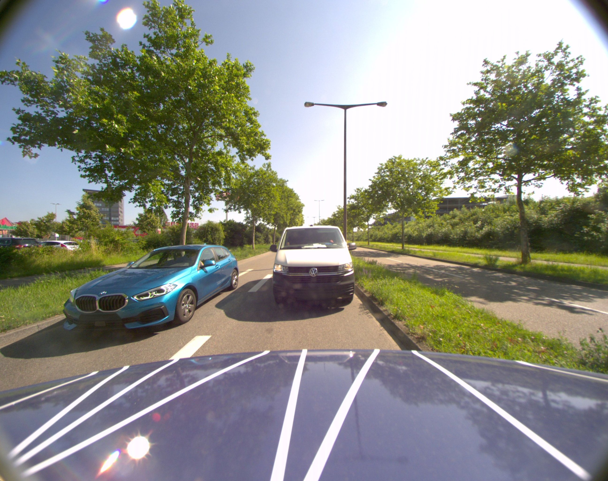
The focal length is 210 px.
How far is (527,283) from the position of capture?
831cm

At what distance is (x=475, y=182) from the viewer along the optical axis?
13.8m

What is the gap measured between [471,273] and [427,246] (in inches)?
999

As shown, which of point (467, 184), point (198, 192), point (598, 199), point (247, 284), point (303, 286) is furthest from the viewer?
point (598, 199)

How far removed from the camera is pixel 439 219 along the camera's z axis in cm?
4951

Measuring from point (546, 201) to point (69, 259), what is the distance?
4119 centimetres

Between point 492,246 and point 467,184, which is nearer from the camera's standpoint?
point 467,184

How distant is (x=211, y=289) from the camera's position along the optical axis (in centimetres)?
511

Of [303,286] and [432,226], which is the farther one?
[432,226]

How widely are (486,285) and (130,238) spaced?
869 inches

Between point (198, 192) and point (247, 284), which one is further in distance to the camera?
point (198, 192)

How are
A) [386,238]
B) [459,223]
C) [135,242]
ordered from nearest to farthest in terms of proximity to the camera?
1. [135,242]
2. [459,223]
3. [386,238]

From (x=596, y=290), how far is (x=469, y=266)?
557cm

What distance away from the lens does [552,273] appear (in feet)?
29.8

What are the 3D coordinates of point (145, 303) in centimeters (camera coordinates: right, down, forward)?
(-251, 95, 335)

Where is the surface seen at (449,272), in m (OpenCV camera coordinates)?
(7.38, 1.49, 10.91)

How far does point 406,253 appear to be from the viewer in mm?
21243

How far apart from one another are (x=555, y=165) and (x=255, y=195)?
2380 cm

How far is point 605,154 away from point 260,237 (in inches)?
2283

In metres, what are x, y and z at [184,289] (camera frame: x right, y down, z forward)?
(-2.29, 0.89, 4.04)

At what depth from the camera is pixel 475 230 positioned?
94.5 feet

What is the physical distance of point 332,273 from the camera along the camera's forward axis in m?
4.42

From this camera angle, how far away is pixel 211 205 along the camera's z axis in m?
14.9
